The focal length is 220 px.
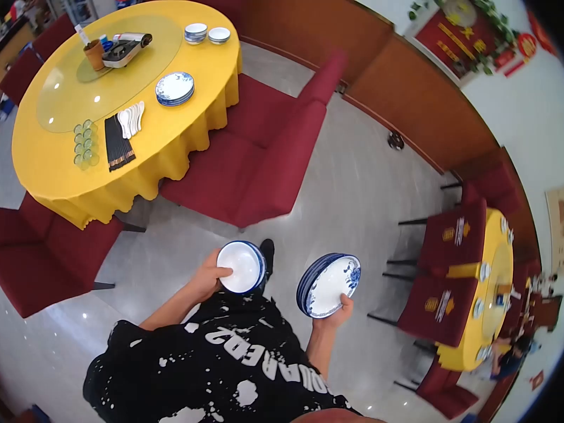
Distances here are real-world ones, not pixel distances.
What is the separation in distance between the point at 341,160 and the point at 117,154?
5.327 feet

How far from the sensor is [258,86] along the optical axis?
44.50 inches

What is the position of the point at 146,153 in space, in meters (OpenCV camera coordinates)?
(-0.497, -0.216, 0.670)

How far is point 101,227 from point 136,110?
618 millimetres

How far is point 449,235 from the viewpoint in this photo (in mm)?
1146

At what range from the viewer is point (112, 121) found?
0.643m

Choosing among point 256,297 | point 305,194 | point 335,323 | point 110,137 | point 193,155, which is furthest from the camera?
point 305,194

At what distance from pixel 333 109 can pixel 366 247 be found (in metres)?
1.237

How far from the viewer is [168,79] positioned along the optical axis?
70.8 cm

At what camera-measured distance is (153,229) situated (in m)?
1.316

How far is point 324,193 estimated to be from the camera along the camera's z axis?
1.670 m

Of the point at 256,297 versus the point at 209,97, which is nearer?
the point at 256,297

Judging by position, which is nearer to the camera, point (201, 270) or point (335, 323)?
point (201, 270)

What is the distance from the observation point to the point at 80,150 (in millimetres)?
541

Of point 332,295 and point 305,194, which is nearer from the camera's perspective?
point 332,295

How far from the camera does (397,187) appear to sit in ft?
6.145

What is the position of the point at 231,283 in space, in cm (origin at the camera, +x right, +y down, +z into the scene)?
(-10.8, 15.8, 45.0)

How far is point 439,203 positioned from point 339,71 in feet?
7.153

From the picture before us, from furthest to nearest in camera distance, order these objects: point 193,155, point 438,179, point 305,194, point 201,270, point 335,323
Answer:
point 438,179, point 305,194, point 193,155, point 335,323, point 201,270

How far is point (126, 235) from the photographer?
1264 millimetres

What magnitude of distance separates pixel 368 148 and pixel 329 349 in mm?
1824

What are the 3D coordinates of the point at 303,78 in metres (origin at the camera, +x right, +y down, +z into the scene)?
(0.245, -1.358, 1.937)

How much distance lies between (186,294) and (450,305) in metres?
1.315
